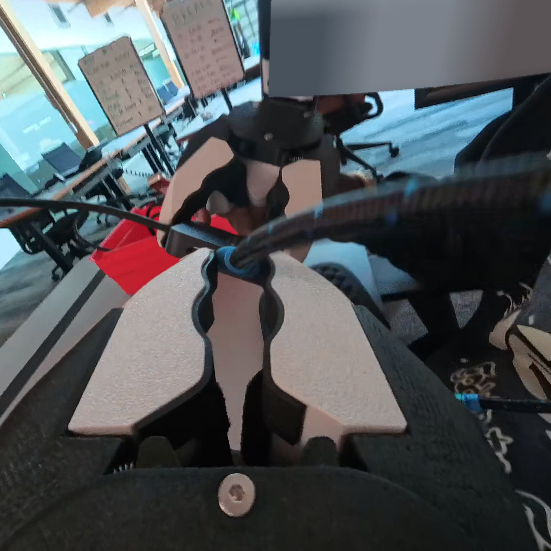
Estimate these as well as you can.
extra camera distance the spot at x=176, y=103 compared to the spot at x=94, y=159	1.9 m
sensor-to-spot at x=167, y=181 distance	0.6 m
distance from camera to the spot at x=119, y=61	1.3 m
